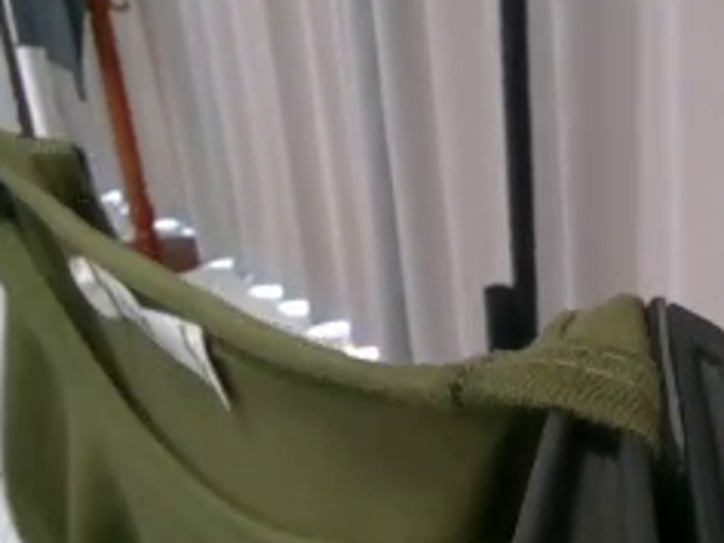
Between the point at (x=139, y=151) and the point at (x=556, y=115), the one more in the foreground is the point at (x=556, y=115).
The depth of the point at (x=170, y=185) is 3.5m.
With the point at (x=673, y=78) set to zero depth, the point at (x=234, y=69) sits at 1.2m.
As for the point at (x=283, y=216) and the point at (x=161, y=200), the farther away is the point at (x=161, y=200).
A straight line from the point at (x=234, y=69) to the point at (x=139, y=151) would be 0.9m long.
